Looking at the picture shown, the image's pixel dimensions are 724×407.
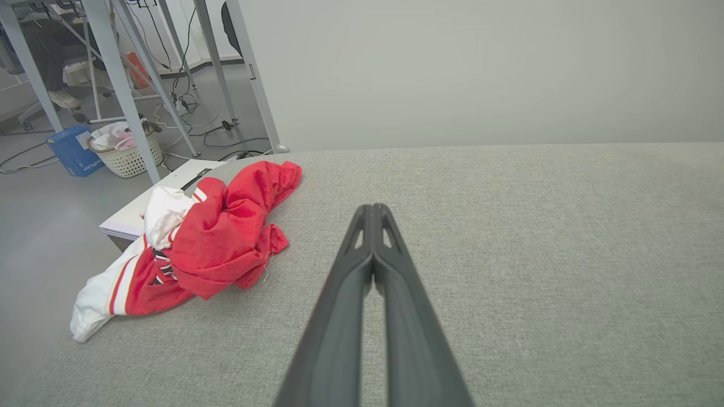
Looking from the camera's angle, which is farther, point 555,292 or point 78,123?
point 78,123

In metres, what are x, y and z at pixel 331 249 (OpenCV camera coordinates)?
(-0.031, 0.056, 0.286)

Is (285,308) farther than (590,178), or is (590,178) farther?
(590,178)

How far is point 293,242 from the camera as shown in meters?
0.30

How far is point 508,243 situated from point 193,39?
3188mm

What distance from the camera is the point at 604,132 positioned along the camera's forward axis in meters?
0.60

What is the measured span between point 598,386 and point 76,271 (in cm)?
119.7

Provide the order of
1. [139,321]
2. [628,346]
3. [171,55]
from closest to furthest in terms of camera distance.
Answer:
[628,346] < [139,321] < [171,55]

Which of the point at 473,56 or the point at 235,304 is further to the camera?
the point at 473,56

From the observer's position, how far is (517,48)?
1.715 ft

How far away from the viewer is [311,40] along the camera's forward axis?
571 millimetres

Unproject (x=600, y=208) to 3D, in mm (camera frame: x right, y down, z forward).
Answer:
(262, 15, 294)

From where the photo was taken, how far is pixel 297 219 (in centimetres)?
32.9

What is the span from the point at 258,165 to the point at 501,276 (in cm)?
27.9

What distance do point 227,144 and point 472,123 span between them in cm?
119.4

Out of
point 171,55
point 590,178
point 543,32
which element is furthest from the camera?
point 171,55

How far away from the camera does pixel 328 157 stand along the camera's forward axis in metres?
0.45

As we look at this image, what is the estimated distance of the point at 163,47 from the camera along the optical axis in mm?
2236

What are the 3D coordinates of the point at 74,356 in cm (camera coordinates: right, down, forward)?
(-25.5, 14.4, 22.8)

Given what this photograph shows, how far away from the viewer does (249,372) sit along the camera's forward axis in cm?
20.6

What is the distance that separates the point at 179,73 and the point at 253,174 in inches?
108.91

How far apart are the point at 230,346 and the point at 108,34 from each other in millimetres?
1002

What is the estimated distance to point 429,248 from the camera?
27.4cm
